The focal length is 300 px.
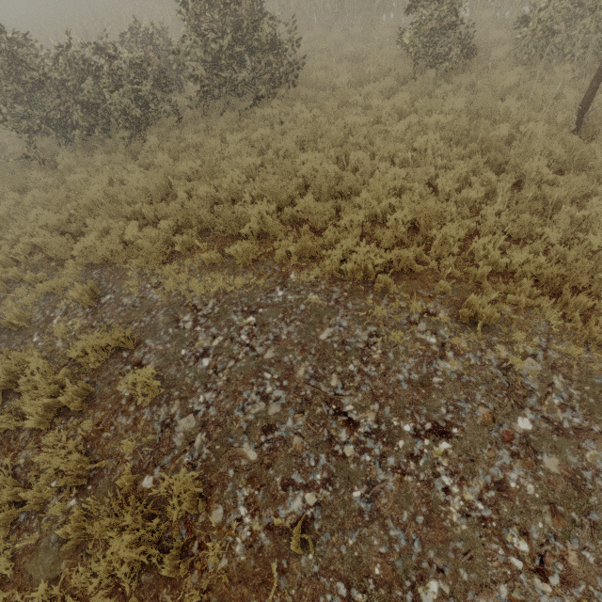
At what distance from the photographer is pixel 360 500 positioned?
3.60 meters

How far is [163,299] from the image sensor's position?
6.06m

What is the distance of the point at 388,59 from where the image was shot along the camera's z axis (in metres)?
11.3

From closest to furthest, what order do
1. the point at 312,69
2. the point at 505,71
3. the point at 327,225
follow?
the point at 327,225 < the point at 505,71 < the point at 312,69

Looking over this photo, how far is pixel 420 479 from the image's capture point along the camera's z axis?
11.9 ft

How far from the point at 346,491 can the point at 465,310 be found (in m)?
3.03

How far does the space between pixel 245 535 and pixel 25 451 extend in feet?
12.3

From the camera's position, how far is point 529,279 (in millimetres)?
4711

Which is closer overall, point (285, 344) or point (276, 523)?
point (276, 523)

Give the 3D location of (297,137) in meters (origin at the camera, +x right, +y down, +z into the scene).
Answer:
(-0.10, -4.87, 8.98)

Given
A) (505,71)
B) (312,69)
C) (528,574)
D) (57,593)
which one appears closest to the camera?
(528,574)

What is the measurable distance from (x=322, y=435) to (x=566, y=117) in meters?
8.86

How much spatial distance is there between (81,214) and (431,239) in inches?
338

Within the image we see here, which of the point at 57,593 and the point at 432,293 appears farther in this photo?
the point at 432,293

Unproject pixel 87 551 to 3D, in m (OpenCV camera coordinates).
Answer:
(-2.58, 3.03, 3.64)

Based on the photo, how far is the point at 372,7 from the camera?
14.2m

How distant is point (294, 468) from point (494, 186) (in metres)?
6.59

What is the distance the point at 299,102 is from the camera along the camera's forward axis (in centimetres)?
976

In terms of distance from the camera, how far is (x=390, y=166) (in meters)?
7.68

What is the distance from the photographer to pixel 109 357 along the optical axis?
5445mm

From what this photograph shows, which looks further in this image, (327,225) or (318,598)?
(327,225)

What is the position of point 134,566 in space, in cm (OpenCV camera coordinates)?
(-189, 303, 343)

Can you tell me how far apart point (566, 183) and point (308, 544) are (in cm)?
759
